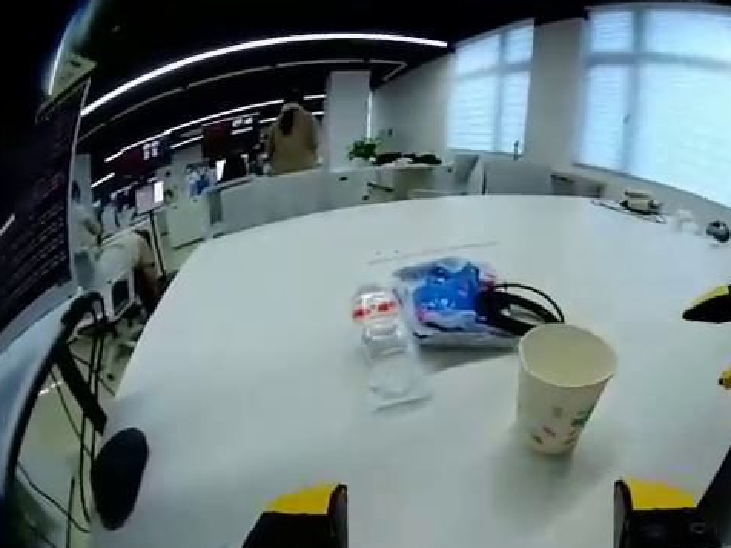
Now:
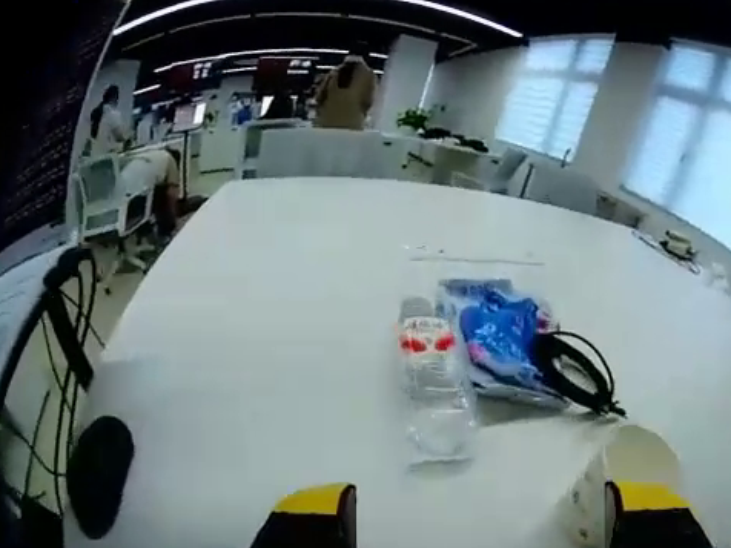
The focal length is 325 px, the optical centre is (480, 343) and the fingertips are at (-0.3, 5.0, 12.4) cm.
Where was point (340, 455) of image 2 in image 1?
[314, 421]
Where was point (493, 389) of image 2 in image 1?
[438, 336]
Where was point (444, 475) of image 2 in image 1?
[404, 412]
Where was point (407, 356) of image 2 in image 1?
[361, 328]
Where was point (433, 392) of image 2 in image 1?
[387, 352]
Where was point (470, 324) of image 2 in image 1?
[421, 299]
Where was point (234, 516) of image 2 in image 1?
[234, 483]
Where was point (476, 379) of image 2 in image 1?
[423, 333]
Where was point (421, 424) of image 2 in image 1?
[379, 377]
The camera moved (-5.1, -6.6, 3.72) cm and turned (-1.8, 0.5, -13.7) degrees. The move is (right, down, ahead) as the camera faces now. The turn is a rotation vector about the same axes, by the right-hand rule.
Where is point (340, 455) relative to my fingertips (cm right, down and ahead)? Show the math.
Match in image 1: (314, 421)
Lens distortion: too large to triangulate
Depth: about 21.6 cm
Right of the camera: about -10.4 cm
Down from the camera: about 8.3 cm
From the fingertips = (right, down, depth) - fingertips = (-10.4, 8.3, 21.6) - (-0.3, 5.0, 12.4) = (-10.1, 3.3, 9.2) cm
Between the fingers? no
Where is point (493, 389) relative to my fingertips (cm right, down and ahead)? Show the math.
Match in image 1: (438, 336)
Lens distortion: small
With the camera's turn undone = (438, 336) rotated by (1.8, -0.5, 13.7) degrees = (439, 316)
Shift in y = 316 - 389 = -73 px
Pixels from centre = 316 - 343 = -27 px
Depth = (focal length * move down - pixels from centre * move ahead) / shift = (325 * (-6.6) - (-27) * 3.72) / (-73) = (-2145 - (-100.44)) / (-73) = -2044.56 / (-73) = 28.0 cm
Right of the camera = (x - centre x) * depth / focal length = (493 - 480) * 28.0 / 325 = 1.1 cm
Down from the camera = (y - centre y) * depth / focal length = (389 - 343) * 28.0 / 325 = 4.0 cm
From the fingertips = (right, down, depth) - fingertips = (1.1, 4.0, 28.0) - (-0.3, 5.0, 12.4) = (1.4, -1.0, 15.6) cm
Between the fingers? no
